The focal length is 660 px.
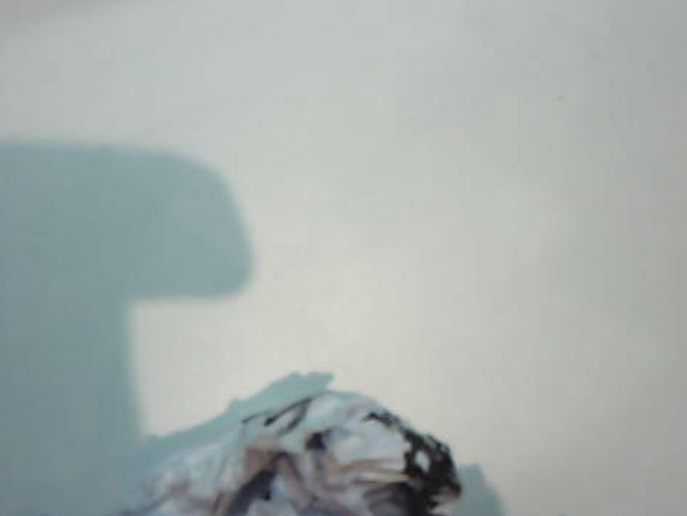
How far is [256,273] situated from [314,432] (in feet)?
0.11

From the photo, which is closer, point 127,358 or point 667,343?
point 127,358

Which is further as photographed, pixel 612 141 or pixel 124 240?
pixel 612 141

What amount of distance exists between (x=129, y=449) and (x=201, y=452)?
0.058 ft

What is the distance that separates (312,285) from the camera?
0.402ft

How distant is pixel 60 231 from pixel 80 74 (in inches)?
1.08

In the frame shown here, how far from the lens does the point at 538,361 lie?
13.1 centimetres

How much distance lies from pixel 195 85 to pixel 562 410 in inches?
3.73

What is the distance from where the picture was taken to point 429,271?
0.13 meters

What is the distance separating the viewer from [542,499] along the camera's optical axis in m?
0.13

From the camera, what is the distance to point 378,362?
0.12 meters

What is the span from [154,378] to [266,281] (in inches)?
1.01

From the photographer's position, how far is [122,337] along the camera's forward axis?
115 millimetres

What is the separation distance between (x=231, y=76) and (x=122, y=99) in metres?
0.02

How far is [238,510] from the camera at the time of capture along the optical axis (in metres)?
0.10

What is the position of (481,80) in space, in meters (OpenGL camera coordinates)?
(0.028, 0.036, -0.134)

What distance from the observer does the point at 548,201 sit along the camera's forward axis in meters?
0.13

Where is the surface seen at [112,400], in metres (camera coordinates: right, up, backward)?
(-0.039, -0.024, -0.113)

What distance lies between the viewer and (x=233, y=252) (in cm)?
12.0

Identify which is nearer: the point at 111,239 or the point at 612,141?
the point at 111,239

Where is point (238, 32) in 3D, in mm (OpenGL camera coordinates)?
(-19, 41, -124)
